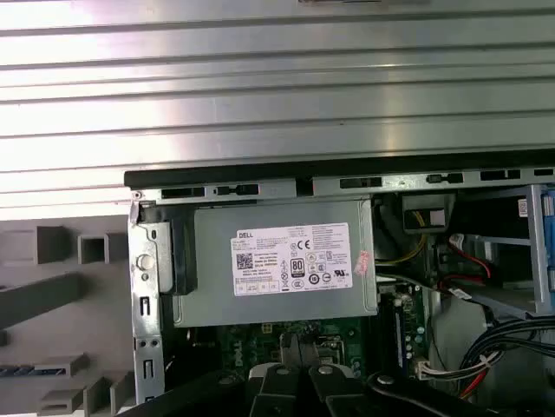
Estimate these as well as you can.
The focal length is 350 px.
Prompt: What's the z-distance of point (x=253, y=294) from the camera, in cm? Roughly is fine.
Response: The distance from the camera to point (x=253, y=294) is 22 centimetres.

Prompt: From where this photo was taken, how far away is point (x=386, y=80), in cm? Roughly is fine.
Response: Point (x=386, y=80) appears at a camera distance of 39 centimetres.

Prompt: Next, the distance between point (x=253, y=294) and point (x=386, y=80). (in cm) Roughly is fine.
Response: Measured in 3D, the distance from point (x=253, y=294) to point (x=386, y=80) is 30 centimetres.

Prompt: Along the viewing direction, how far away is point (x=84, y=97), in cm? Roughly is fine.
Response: The depth of point (x=84, y=97) is 38 centimetres.

